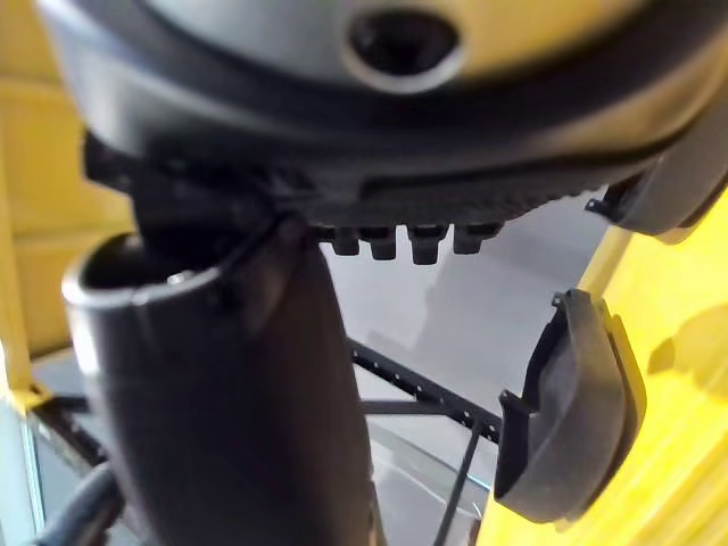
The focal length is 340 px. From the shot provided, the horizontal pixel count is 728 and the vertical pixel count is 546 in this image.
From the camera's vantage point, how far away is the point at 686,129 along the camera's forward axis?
0.232ft

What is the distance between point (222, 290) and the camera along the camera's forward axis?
0.053 meters

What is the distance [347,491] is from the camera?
0.243ft

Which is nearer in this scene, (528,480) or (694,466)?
(694,466)

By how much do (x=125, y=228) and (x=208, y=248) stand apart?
0.288m

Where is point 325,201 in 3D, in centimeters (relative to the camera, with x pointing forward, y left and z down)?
(6.6, 0.9, -1.5)

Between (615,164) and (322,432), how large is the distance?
0.248 ft

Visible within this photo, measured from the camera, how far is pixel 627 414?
0.174 metres

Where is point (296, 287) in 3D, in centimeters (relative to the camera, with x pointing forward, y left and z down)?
(6.3, 1.4, 0.2)

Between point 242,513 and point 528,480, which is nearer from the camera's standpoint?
point 242,513

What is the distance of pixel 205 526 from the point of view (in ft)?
0.206

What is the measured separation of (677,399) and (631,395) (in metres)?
0.027

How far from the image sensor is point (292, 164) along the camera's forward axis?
58 mm

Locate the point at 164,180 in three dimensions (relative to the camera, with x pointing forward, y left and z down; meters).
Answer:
(0.060, 0.036, -0.017)

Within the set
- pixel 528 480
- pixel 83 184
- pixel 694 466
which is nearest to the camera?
pixel 694 466

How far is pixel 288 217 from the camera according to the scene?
6.3cm

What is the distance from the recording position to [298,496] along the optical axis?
6.6 centimetres

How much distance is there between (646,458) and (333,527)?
0.154 m

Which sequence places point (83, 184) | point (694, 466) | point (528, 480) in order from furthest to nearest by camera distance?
point (83, 184), point (528, 480), point (694, 466)

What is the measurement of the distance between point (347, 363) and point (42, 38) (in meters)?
0.292

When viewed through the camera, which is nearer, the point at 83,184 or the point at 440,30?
the point at 440,30

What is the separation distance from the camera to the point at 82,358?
0.179ft

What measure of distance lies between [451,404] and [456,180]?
706 mm
